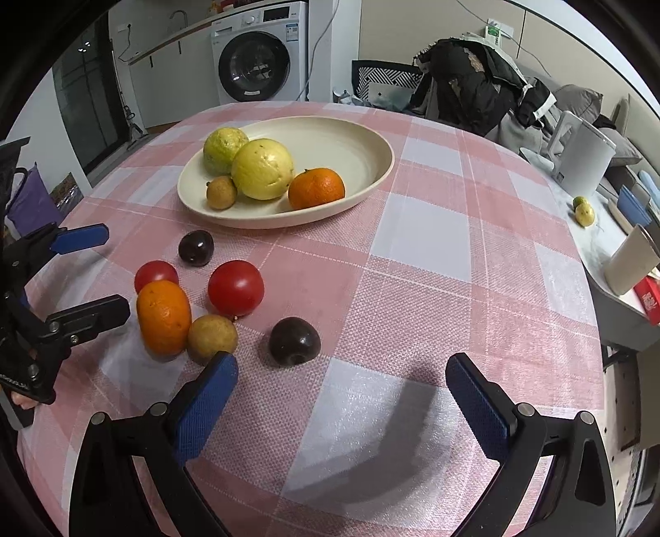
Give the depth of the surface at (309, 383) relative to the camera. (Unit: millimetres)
109 millimetres

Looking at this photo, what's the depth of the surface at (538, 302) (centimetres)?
13.6 centimetres

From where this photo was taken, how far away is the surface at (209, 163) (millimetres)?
184 millimetres

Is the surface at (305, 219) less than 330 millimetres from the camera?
yes

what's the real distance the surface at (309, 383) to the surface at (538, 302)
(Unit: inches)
6.2 inches

